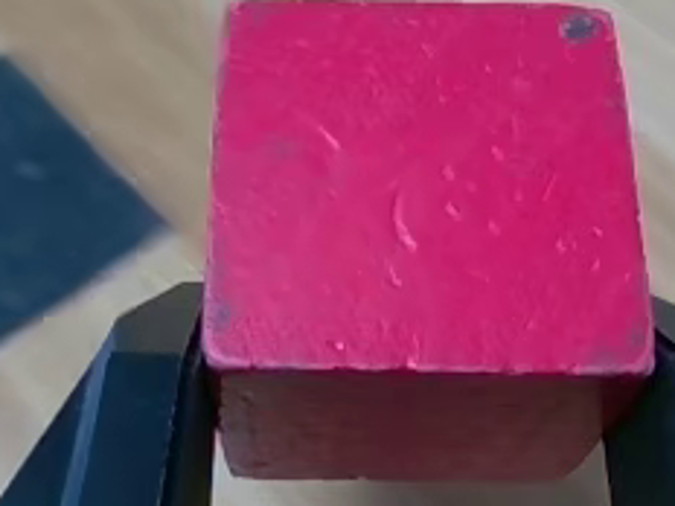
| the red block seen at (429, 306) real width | 40 mm |
